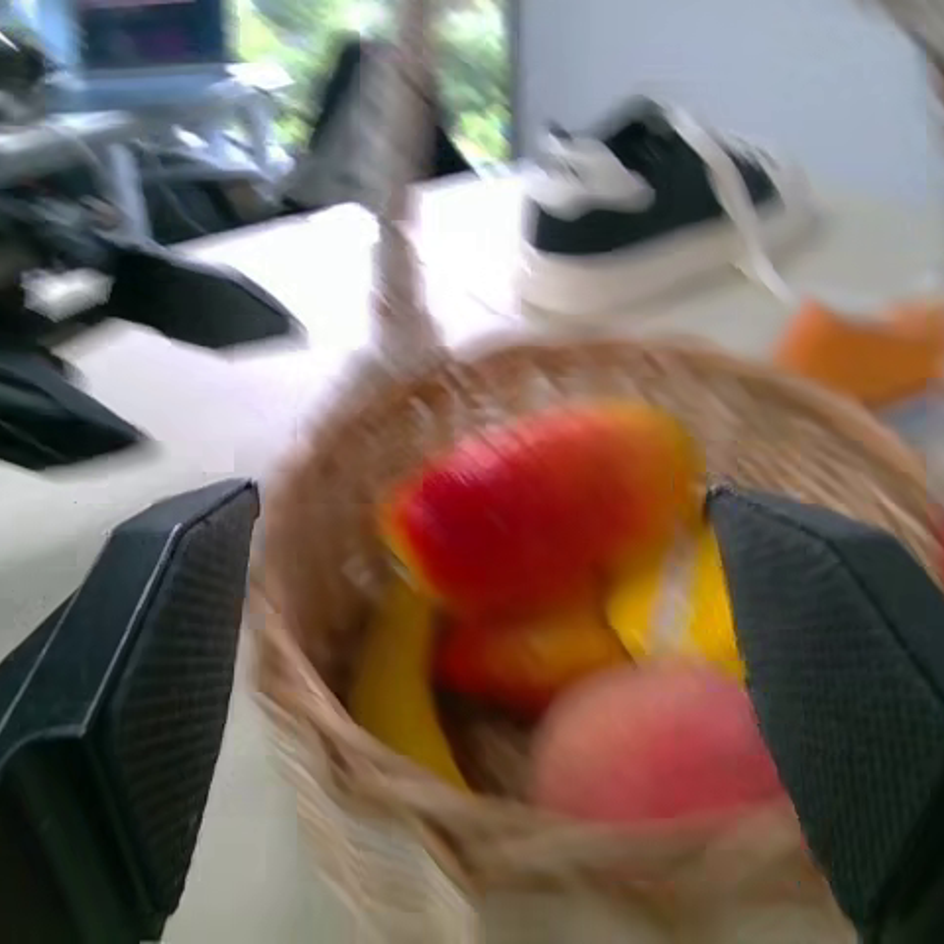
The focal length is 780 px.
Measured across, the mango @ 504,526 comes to 5 centimetres.
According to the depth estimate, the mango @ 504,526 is 22 centimetres from the camera.
